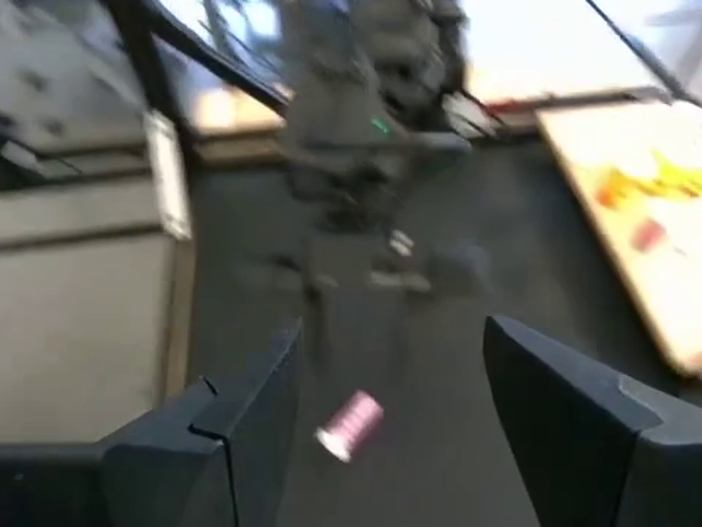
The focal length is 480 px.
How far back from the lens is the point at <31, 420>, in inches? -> 52.2 inches.
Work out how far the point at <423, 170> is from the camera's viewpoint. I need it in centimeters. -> 69.2 centimeters.
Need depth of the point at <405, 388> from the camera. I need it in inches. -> 19.9 inches.
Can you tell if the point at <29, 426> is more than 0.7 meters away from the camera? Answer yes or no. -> Yes.
